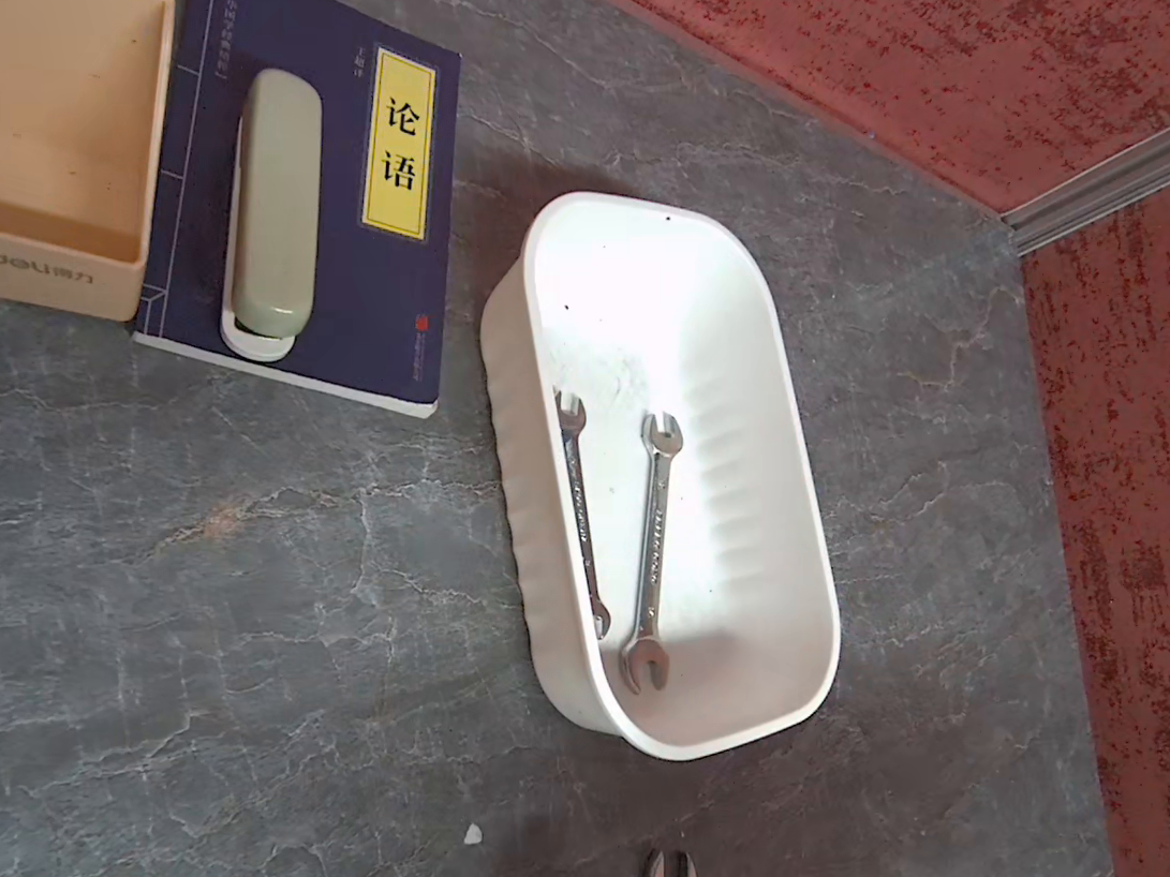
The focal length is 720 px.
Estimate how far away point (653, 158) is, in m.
0.47
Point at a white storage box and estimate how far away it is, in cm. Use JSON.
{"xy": [628, 315], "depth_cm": 42.5}
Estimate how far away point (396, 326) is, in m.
0.34
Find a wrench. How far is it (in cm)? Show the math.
Position in the image: (642, 659)
Endpoints: (644, 674), (660, 413)
Span in the image = sqrt((660 - 644)^2 + (674 - 413)^2) = 261 px
Physical span ≈ 14.3 cm
Depth = focal length * physical span / span in the image = 720 * 14.3 / 261 = 39.4 cm
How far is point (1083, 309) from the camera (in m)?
0.70
